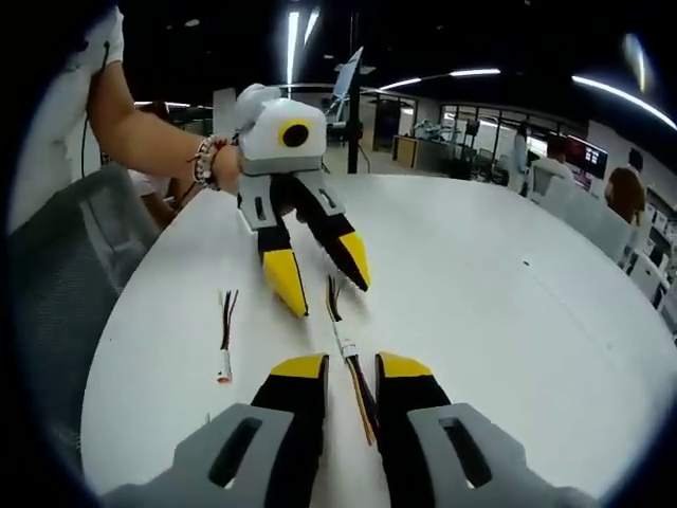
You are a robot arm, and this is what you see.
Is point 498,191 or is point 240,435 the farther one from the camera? point 498,191
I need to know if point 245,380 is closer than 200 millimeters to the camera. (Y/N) Y
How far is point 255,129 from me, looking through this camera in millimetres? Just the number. 149
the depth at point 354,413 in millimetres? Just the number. 121
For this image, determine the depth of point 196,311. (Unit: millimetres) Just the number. 180
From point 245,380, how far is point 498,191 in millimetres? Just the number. 958
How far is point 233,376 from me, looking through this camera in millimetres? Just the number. 134
